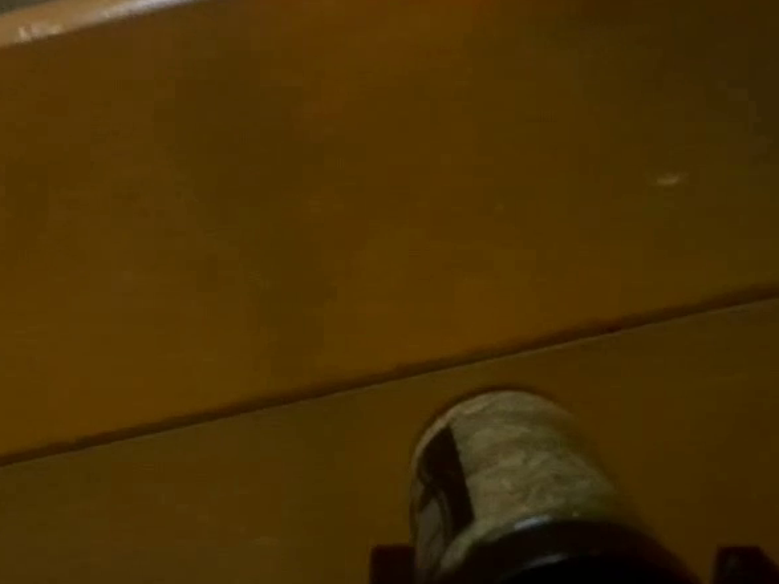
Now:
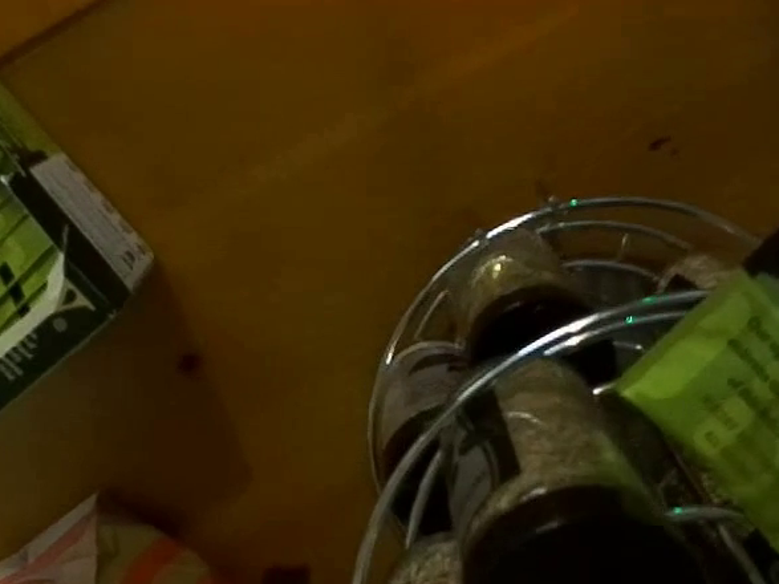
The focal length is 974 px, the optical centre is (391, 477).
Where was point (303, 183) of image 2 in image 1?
out of view
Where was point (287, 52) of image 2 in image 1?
out of view
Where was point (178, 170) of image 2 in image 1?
out of view
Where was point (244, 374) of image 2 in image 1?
out of view
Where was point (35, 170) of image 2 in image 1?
out of view
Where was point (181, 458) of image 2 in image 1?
out of view
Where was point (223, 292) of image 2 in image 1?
out of view
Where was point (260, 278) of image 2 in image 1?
out of view
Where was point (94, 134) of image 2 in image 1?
out of view
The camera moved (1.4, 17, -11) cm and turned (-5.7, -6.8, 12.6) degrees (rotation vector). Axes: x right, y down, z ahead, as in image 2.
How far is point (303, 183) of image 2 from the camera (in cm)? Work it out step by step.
Same point in image 1: out of view, so can't triangulate
Depth ≈ 37.3 cm
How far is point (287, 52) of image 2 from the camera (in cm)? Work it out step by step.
Same point in image 1: out of view, so can't triangulate
Depth ≈ 35.4 cm
